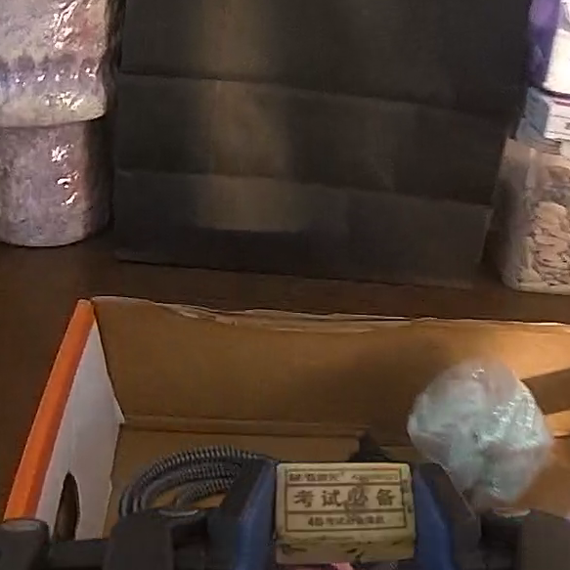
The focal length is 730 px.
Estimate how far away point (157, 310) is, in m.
0.311
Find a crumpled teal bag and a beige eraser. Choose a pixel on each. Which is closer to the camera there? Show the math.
Crumpled teal bag: pixel (477, 429), depth ≈ 29.6 cm
Beige eraser: pixel (345, 508), depth ≈ 12.9 cm
Comparison: 12.9 < 29.6
Answer: beige eraser
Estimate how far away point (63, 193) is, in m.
0.479
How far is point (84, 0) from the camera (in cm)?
41.2
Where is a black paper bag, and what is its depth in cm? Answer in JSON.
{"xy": [332, 37], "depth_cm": 43.7}
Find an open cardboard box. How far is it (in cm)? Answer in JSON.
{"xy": [57, 389], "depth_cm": 24.7}
